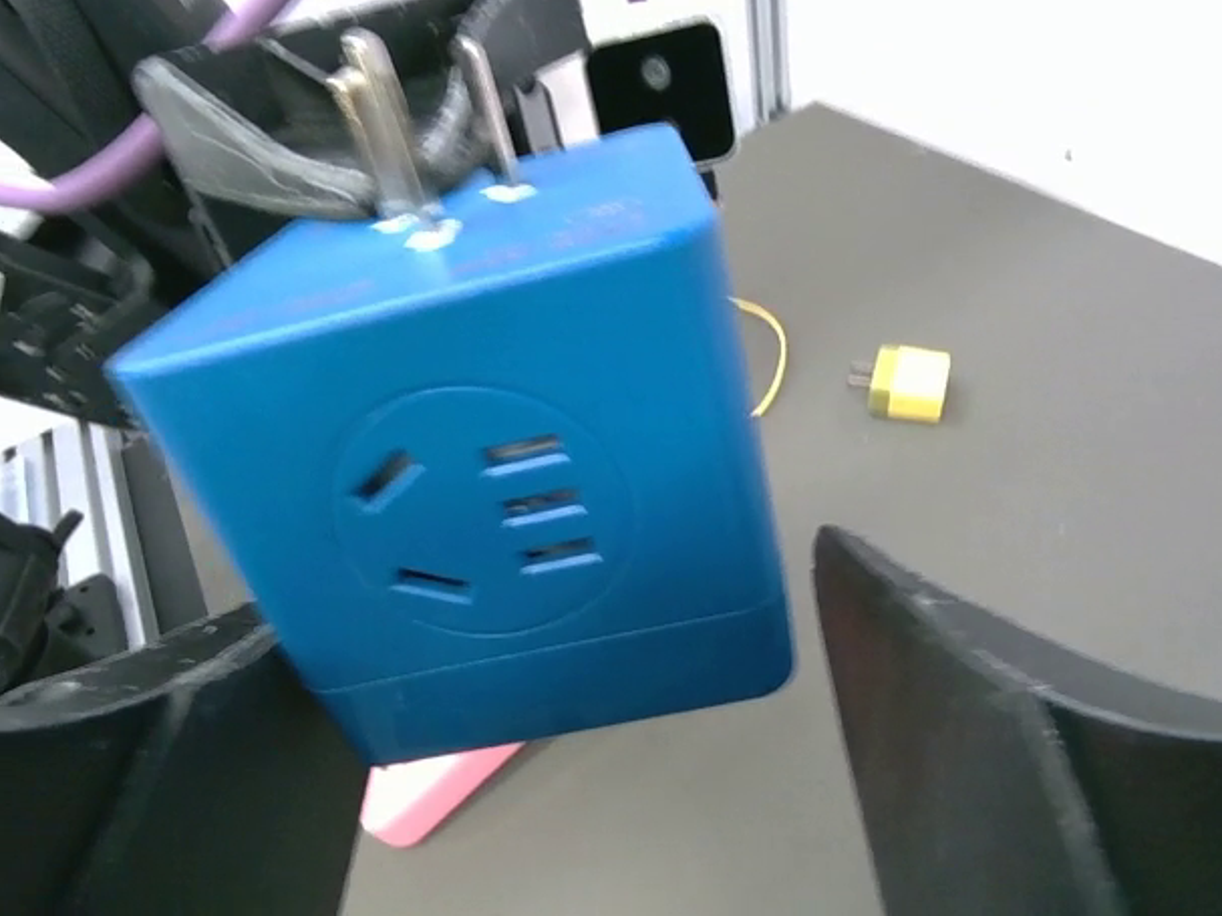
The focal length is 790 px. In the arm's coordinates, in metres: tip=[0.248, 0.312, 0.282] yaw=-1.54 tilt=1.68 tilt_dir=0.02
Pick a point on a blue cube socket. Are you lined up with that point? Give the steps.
Blue cube socket: at (468, 453)
Spot straight below the gripper: (612, 546)
Gap right in the picture ~ -0.004 m
Gap up in the picture ~ -0.036 m, after correcting for the viewing angle (in raw pixels, the point is above the landing spot)
Picture right, in the arm's axes = (cos(yaw), sin(yaw)) = (cos(-1.54), sin(-1.54)) = (0.031, -1.000)
Picture up, in the arm's axes = (-sin(yaw), cos(yaw)) = (1.000, 0.031)
Move = gap right * picture right + gap up * picture up = -0.004 * (0.031, -1.000) + (-0.036) * (1.000, 0.031) = (-0.036, 0.003) m
New position = tip + move = (0.248, 0.312) + (-0.036, 0.003) = (0.212, 0.315) m
Length of the move = sqrt((-0.036)**2 + 0.003**2) = 0.036 m
Lined up (within 0.02 m)? 0.036 >= 0.02, so no
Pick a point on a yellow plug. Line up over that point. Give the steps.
Yellow plug: at (906, 381)
Spot straight below the gripper: (612, 546)
Gap right in the picture ~ 0.145 m
Gap up in the picture ~ 0.290 m
Picture right, in the arm's axes = (cos(yaw), sin(yaw)) = (cos(-1.54), sin(-1.54)) = (0.031, -1.000)
Picture up, in the arm's axes = (-sin(yaw), cos(yaw)) = (1.000, 0.031)
Move = gap right * picture right + gap up * picture up = 0.145 * (0.031, -1.000) + 0.290 * (1.000, 0.031) = (0.294, -0.136) m
New position = tip + move = (0.248, 0.312) + (0.294, -0.136) = (0.542, 0.176) m
Length of the move = sqrt(0.294**2 + (-0.136)**2) = 0.324 m
Lined up to begin with (within 0.02 m)? 0.324 >= 0.02, so no
